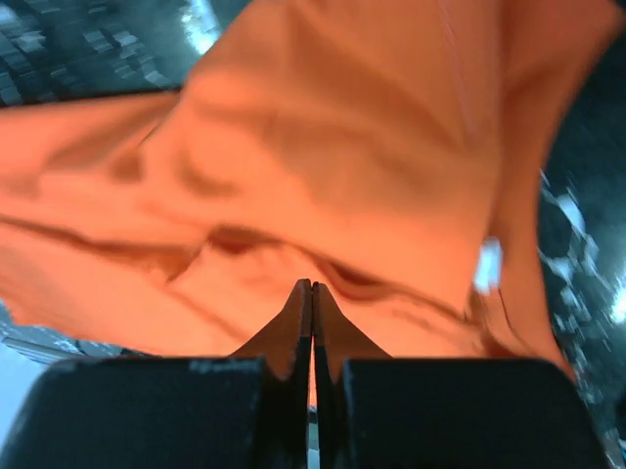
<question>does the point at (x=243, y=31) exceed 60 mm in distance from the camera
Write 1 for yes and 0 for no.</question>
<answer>1</answer>
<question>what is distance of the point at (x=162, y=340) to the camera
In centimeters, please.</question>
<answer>38.2 cm.</answer>
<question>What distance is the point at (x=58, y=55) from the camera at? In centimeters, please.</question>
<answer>16.1 cm.</answer>
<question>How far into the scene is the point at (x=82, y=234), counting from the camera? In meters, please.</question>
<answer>0.264 m.</answer>
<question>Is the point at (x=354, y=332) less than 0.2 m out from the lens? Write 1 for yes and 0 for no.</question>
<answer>1</answer>
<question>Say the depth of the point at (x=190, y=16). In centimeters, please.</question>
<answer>13.0 cm.</answer>
